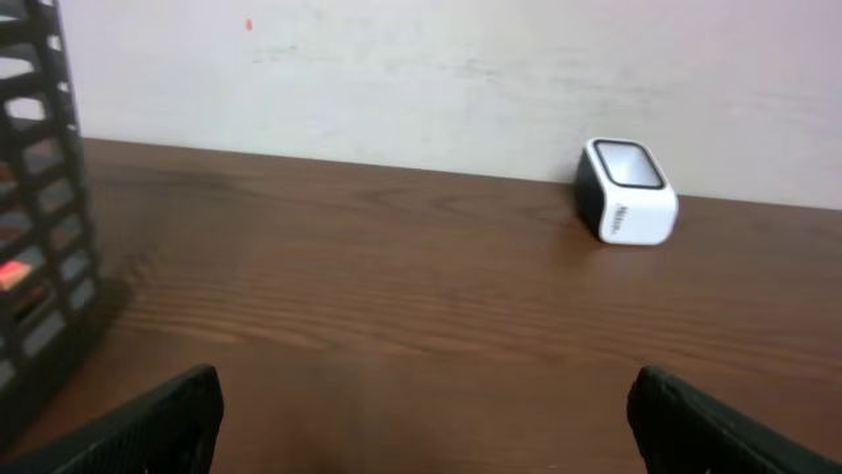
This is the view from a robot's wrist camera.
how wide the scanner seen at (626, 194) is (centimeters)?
Something like 12.4 cm.

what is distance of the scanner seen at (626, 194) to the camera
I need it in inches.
I'd say 18.3 in.

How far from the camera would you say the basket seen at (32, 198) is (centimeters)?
Roughly 20.8 cm.

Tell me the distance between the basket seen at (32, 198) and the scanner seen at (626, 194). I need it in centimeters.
Roughly 48.7 cm.

